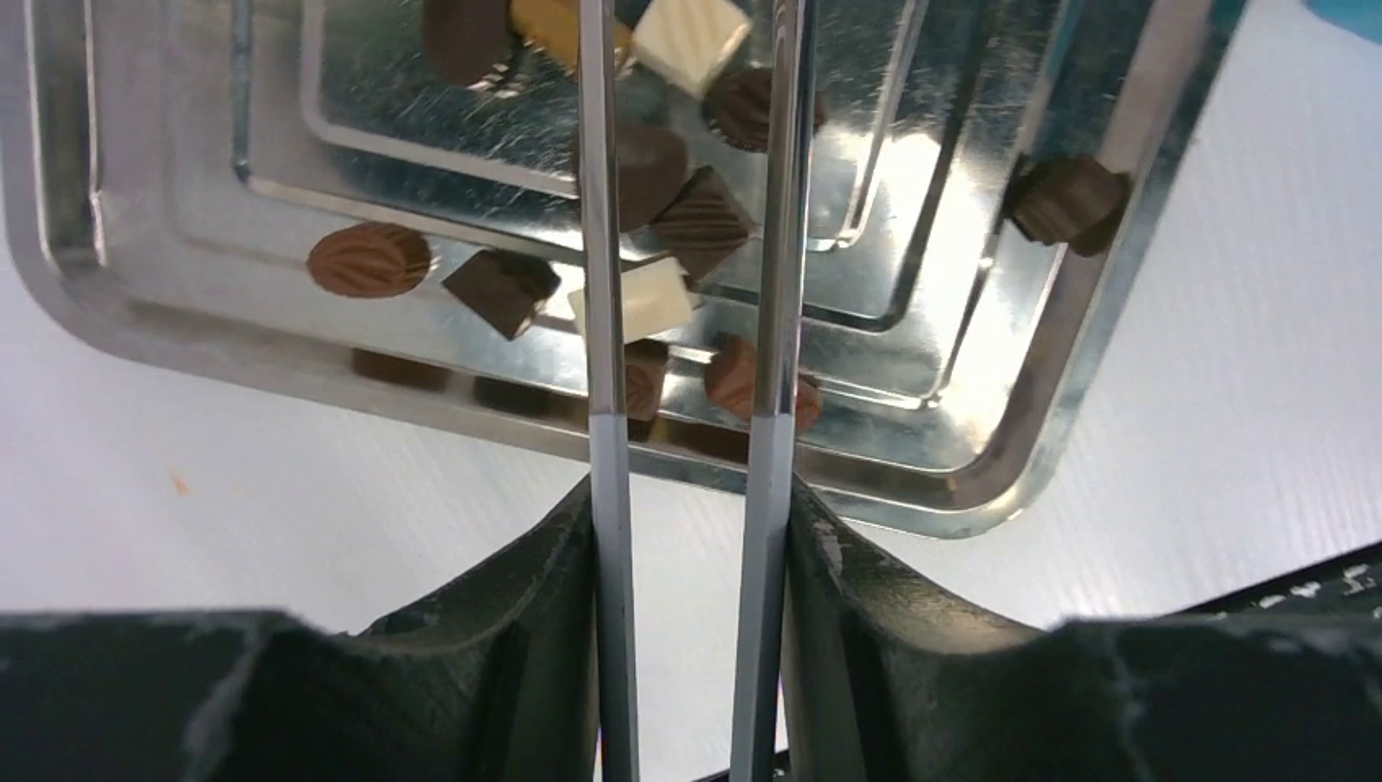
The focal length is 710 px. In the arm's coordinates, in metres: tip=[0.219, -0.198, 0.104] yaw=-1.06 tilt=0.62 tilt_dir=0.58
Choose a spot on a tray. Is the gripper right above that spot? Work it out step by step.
Tray: at (227, 126)
Spot straight below the gripper: (707, 387)
Gap right in the picture ≈ -0.152 m
Gap up in the picture ≈ 0.081 m
Picture right, in the arm's axes = (cos(yaw), sin(yaw)) = (cos(-1.06), sin(-1.06)) = (0.489, -0.872)
Picture up, in the arm's axes = (-sin(yaw), cos(yaw)) = (0.872, 0.489)
Move = gap right × picture right + gap up × picture up = -0.152 × (0.489, -0.872) + 0.081 × (0.872, 0.489) = (-0.004, 0.172) m
New position = tip + move = (0.219, -0.198) + (-0.004, 0.172) = (0.215, -0.026) m
Distance to move = √((-0.004)² + 0.172²) = 0.172 m
Lined up (within 0.02 m)? 0.172 ≥ 0.02, so no
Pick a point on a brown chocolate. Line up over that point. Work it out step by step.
Brown chocolate: at (501, 284)
Spot straight below the gripper: (707, 387)
Gap right in the picture ≈ -0.060 m
Gap up in the picture ≈ 0.034 m
Picture right, in the arm's axes = (cos(yaw), sin(yaw)) = (cos(-1.06), sin(-1.06)) = (0.489, -0.872)
Picture up, in the arm's axes = (-sin(yaw), cos(yaw)) = (0.872, 0.489)
Move = gap right × picture right + gap up × picture up = -0.060 × (0.489, -0.872) + 0.034 × (0.872, 0.489) = (0.000, 0.069) m
New position = tip + move = (0.219, -0.198) + (0.000, 0.069) = (0.219, -0.129) m
Distance to move = √(0.000² + 0.069²) = 0.069 m
Lined up before moving (within 0.02 m)? 0.069 ≥ 0.02, so no
